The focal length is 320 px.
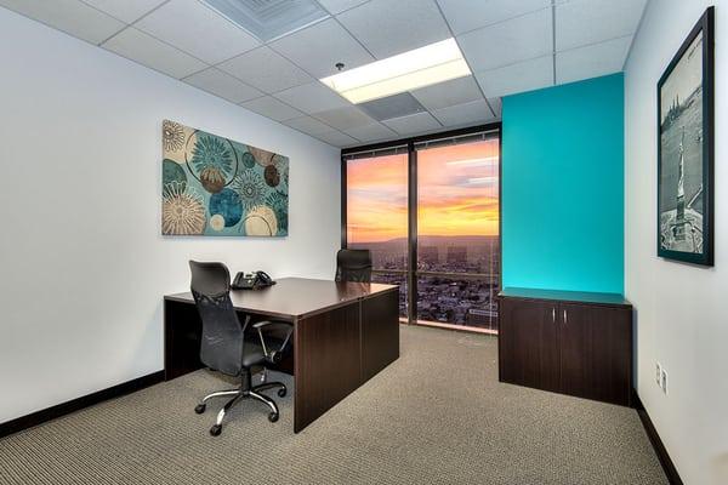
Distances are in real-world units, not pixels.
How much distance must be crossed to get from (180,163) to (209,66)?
0.90 m

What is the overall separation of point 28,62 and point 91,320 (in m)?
1.84

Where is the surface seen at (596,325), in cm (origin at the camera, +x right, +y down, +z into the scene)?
(184, 66, 256)

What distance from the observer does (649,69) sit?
2.11m

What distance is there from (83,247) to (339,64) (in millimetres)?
2490

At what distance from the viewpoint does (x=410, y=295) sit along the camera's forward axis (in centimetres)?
488

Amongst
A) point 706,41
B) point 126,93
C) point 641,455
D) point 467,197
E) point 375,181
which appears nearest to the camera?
point 706,41

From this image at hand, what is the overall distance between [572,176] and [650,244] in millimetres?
1164

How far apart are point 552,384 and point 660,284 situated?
1253 millimetres

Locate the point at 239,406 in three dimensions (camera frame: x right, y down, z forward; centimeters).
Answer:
(-95, 125, 247)

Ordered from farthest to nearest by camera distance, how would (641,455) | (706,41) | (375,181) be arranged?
(375,181) > (641,455) > (706,41)

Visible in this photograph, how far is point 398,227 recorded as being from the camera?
5020 millimetres

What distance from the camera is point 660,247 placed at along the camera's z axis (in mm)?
1868

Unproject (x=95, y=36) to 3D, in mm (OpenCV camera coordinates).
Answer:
(-1986, -1520, 2395)

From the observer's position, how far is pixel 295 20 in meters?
2.27

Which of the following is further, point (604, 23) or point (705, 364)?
point (604, 23)

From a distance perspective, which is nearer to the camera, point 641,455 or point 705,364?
point 705,364

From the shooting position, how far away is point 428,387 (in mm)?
2791

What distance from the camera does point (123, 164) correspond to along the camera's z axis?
2.66m

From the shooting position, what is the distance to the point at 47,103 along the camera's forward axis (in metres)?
2.26

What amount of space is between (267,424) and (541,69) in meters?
3.61

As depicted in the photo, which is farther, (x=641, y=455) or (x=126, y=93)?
(x=126, y=93)

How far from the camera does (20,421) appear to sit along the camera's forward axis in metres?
2.12
